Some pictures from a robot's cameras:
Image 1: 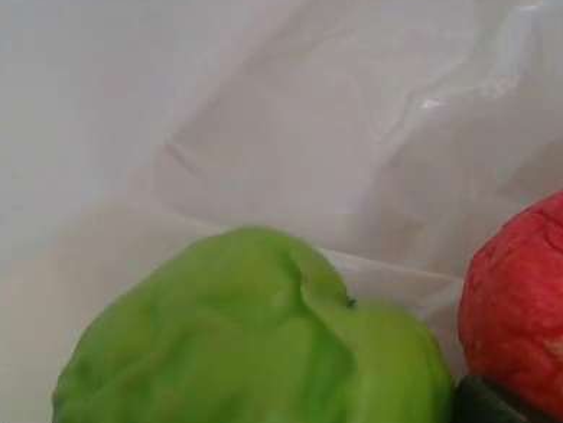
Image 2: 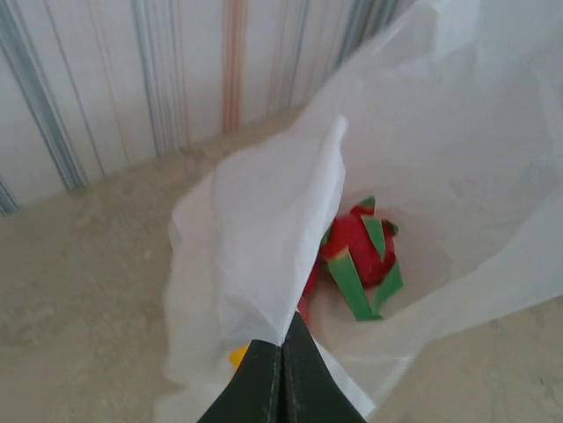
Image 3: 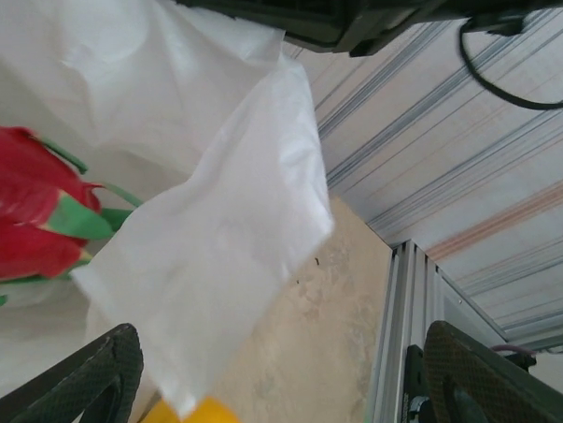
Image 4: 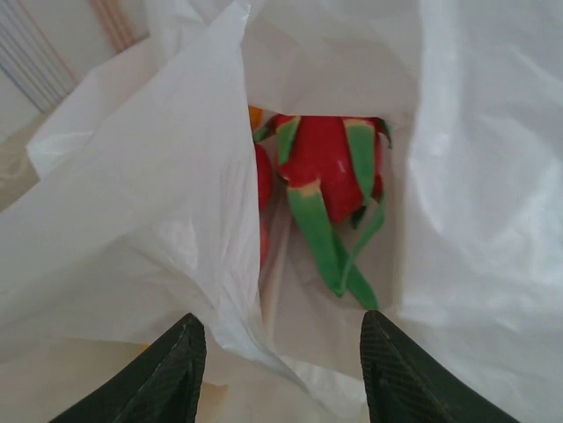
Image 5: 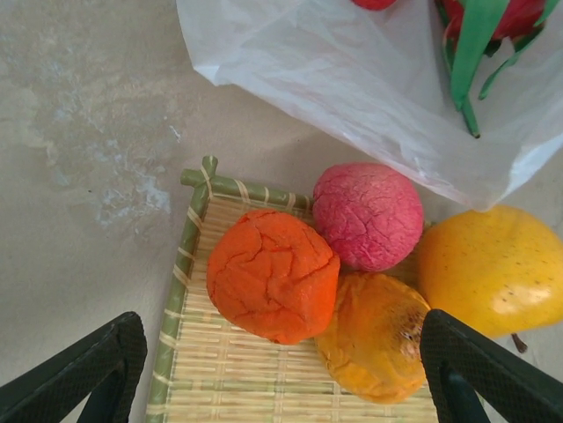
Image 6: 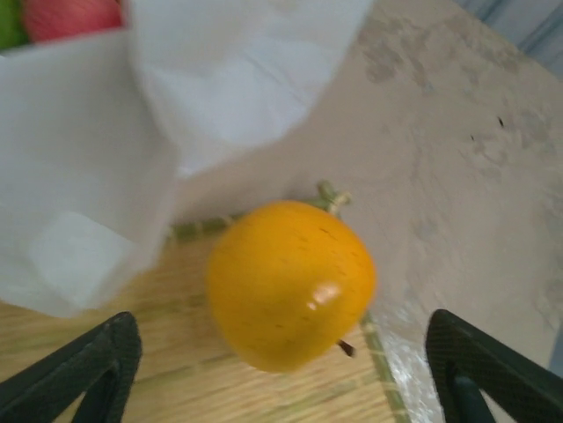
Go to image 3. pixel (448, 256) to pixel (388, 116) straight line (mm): 283
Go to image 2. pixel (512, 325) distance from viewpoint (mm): 447
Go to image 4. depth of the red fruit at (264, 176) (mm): 288
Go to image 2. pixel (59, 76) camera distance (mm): 381
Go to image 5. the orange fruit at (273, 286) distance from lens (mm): 146
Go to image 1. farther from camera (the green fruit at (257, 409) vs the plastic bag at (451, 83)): plastic bag
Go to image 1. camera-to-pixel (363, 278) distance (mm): 144
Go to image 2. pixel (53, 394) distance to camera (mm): 324
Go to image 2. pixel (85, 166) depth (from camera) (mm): 475
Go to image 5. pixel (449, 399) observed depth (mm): 80
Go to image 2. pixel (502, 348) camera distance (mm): 424
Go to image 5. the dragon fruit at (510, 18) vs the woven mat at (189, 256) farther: dragon fruit
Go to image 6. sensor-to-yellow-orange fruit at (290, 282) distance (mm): 136
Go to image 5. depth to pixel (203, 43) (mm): 236
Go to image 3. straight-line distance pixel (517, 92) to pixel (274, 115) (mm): 476
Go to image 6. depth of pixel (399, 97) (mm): 321
